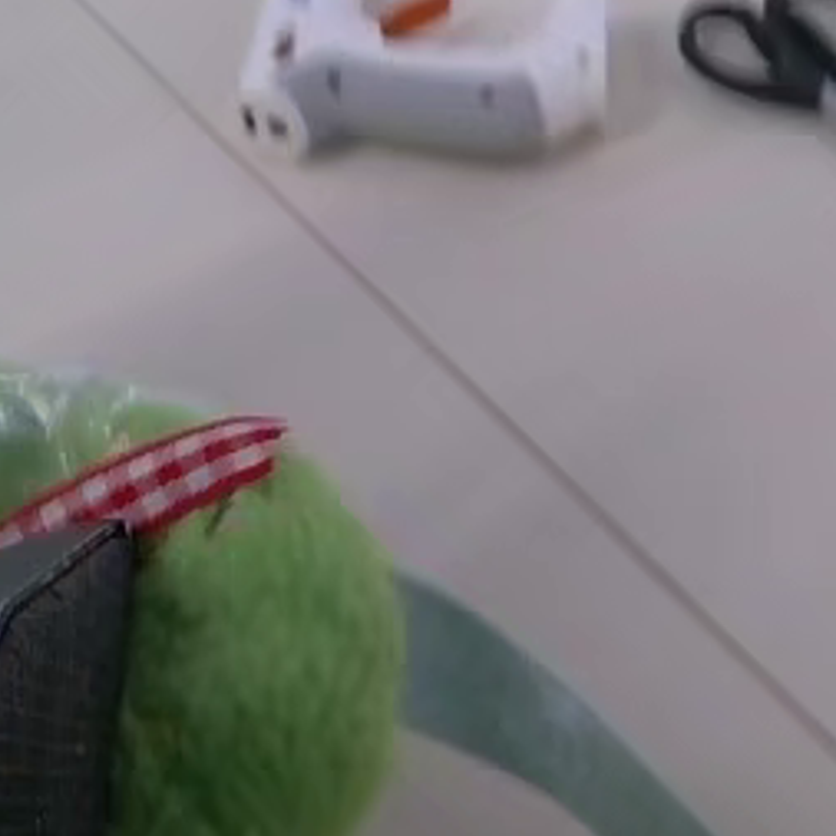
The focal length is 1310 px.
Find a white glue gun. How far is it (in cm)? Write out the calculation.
Position in the image: (322, 77)
Edge pixels: (252, 46), (606, 46)
Size in pixels = 606 - 252 = 354 px
Physical size: about 12.4 cm
Distance = focal length * physical size / size in pixels = 1310 * 12.4 / 354 = 45.9 cm
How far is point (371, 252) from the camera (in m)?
0.415
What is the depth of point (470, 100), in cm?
42.4
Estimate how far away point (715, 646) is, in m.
0.300
